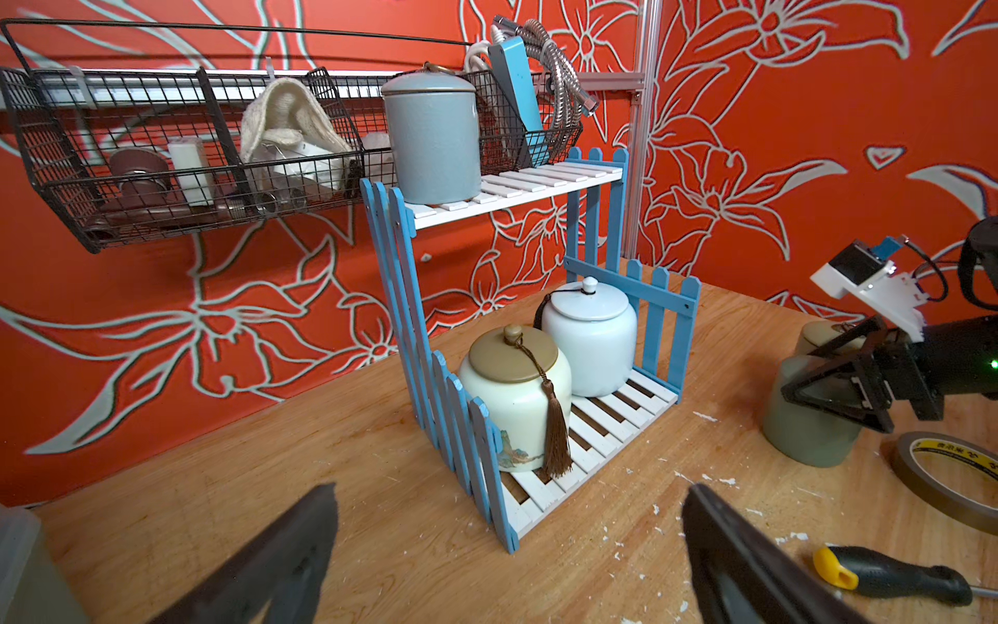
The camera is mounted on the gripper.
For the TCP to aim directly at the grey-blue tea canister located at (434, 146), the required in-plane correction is 56 mm to the left and 65 mm up.
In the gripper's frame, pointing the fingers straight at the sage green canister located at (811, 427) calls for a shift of 324 mm to the right and 190 mm down.
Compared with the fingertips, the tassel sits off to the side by 53 mm to the right.
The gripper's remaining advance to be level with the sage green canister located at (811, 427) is 211 mm.
